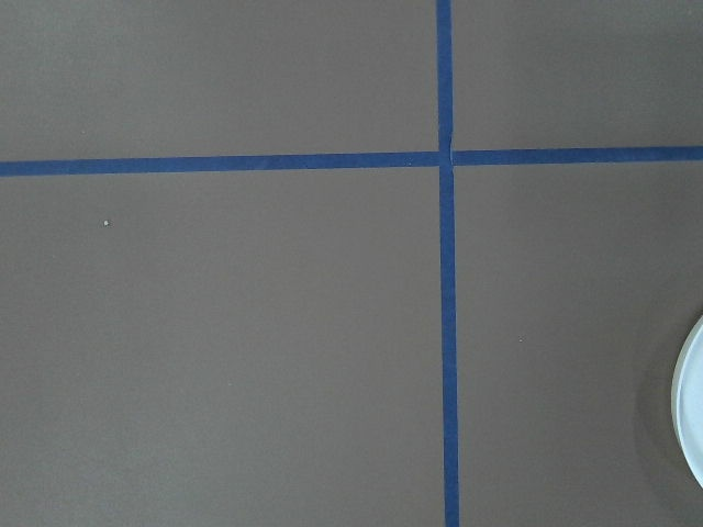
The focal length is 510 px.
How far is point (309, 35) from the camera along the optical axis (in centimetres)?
34.3

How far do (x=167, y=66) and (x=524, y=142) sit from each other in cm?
24.7

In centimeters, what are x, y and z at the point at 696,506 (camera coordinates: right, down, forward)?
(24.2, 16.9, 35.4)

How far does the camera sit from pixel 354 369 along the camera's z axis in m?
0.354

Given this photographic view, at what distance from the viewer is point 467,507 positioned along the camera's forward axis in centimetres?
35.7

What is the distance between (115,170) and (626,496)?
42.1 centimetres

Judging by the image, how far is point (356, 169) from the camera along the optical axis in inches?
13.67

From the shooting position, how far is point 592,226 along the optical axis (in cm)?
34.7

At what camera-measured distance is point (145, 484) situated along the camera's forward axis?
35.9 centimetres

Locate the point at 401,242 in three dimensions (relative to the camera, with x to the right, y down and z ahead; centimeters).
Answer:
(3.4, -1.6, 34.9)

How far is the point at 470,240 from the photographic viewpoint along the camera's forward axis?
34.9cm

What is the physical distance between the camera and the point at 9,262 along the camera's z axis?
353 mm

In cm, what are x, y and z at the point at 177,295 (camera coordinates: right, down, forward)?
(-12.1, 2.1, 35.3)

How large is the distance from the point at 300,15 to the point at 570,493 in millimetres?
377

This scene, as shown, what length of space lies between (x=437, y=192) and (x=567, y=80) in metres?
0.114

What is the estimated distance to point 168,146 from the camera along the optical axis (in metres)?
0.348

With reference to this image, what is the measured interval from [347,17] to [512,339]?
0.246 meters

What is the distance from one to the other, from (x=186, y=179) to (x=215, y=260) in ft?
0.194
